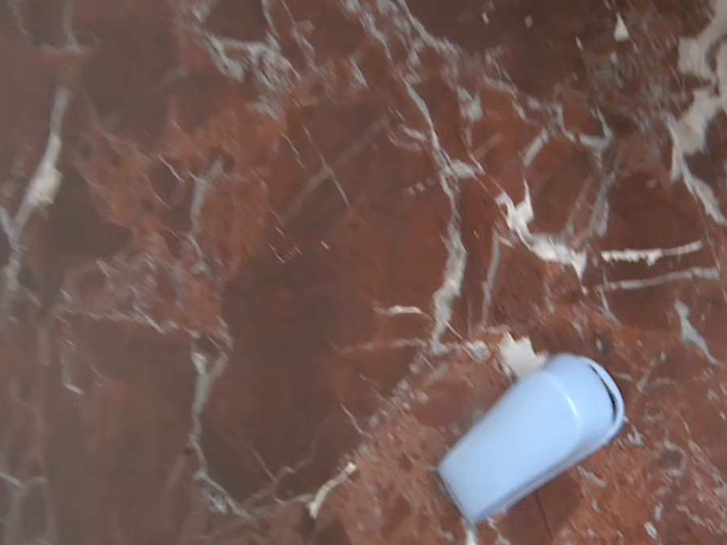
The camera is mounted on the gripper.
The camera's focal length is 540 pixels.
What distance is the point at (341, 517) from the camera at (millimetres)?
The depth is 209 mm.
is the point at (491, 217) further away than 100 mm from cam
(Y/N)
Y
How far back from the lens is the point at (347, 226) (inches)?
I'd say 9.4 in.
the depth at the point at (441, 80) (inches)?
Roughly 9.0 in.
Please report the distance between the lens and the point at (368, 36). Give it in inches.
Its depth is about 10.0 in.
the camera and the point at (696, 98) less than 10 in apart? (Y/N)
Y
